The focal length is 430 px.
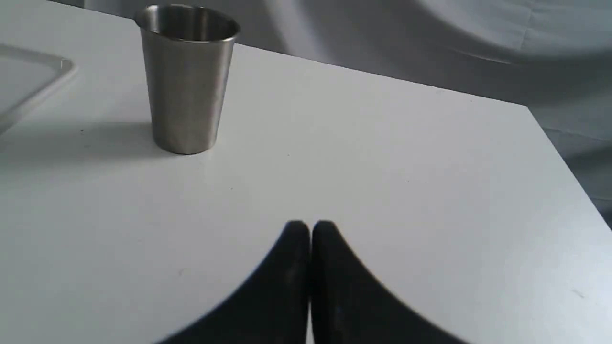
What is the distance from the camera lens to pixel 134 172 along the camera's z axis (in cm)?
38.5

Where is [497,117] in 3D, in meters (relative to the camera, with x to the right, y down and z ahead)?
(0.310, -0.072, 0.697)

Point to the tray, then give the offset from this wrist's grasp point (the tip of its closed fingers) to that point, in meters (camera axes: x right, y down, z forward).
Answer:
[34,77], offset (-0.297, -0.118, 0.345)

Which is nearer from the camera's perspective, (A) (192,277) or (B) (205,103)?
(A) (192,277)

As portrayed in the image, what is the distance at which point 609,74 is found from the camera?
119.9cm

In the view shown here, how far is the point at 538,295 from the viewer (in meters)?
0.380

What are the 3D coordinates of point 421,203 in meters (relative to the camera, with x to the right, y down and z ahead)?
(0.122, 0.044, 0.451)

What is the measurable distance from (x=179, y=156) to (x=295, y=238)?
1.104ft

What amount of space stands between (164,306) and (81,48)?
401 millimetres

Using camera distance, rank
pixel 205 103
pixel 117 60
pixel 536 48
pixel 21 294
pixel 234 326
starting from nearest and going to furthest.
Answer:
pixel 234 326, pixel 21 294, pixel 205 103, pixel 117 60, pixel 536 48

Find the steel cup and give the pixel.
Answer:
(187, 77)

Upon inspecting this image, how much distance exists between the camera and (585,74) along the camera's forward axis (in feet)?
3.939

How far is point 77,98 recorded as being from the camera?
456 millimetres

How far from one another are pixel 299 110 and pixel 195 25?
0.177 meters

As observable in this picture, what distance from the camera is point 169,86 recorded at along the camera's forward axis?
382 millimetres

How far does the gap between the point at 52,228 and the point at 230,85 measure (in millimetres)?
304

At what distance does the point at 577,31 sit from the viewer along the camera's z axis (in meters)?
1.134

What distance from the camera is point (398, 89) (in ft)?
2.279

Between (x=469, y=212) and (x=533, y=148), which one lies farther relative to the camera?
(x=533, y=148)
